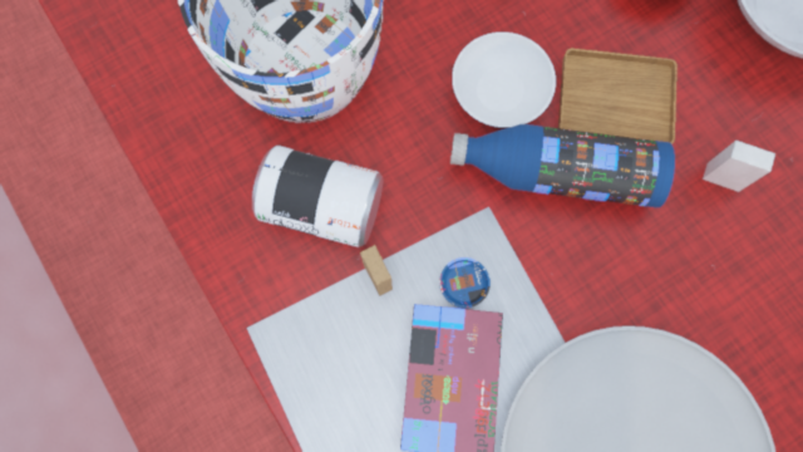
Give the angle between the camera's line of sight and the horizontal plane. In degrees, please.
76°.
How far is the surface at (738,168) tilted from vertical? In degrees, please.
0°.
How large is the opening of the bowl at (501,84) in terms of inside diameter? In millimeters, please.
100 millimeters.
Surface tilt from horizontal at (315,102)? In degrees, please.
83°.
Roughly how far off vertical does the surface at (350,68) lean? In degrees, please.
3°.
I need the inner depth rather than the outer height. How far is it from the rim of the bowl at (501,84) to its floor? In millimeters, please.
27 millimeters.
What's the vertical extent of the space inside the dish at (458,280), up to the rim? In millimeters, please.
6 millimeters.
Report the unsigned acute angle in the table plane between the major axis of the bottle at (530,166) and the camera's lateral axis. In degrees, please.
8°.
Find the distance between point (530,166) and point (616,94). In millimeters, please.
155 millimeters.
